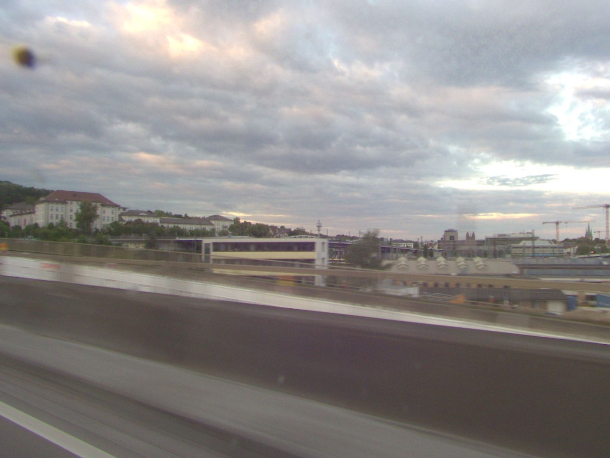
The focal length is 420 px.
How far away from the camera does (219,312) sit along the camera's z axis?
14176 mm

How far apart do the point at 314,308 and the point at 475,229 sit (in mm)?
6275

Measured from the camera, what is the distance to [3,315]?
22.1 ft

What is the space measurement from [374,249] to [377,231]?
2.88 meters

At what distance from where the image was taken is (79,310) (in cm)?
552

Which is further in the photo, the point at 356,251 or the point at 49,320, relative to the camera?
the point at 356,251

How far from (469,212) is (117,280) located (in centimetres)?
1368

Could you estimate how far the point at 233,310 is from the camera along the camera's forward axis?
544 inches

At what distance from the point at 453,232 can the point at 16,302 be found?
12.1 meters

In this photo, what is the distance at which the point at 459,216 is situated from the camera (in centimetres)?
1442

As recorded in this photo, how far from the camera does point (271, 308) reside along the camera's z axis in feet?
42.3

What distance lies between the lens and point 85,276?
61.1 ft

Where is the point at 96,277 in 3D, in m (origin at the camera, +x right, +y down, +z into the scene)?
(-8.42, 1.88, 18.17)

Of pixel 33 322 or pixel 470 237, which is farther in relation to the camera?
pixel 470 237

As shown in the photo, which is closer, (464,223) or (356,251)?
(464,223)

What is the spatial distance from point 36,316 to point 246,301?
7.69 meters

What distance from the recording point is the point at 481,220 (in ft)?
45.5

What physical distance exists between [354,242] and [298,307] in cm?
5715

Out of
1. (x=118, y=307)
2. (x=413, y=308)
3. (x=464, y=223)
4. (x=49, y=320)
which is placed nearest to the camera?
(x=118, y=307)

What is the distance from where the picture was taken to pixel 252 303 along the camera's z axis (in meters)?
13.3

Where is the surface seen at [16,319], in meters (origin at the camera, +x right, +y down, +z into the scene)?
(-4.06, 1.24, 6.41)

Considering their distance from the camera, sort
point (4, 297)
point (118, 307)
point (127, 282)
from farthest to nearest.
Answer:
point (127, 282), point (4, 297), point (118, 307)

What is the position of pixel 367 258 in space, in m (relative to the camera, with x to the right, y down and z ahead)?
(9.66, 4.31, 63.51)
